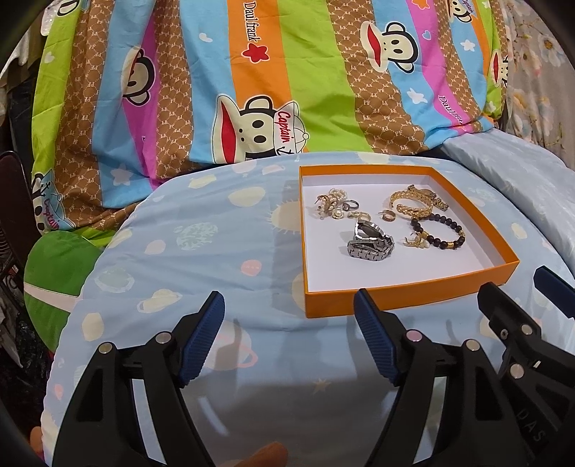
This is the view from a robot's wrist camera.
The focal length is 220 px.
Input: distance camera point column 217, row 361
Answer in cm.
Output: 13.0 cm
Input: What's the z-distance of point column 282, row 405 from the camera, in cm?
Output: 10.5 cm
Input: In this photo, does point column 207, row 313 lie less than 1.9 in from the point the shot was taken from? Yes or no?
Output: No
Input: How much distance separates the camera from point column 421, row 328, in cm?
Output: 13.0 cm
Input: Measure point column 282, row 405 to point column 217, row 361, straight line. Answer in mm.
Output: 54 mm
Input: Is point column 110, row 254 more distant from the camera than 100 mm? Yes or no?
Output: Yes
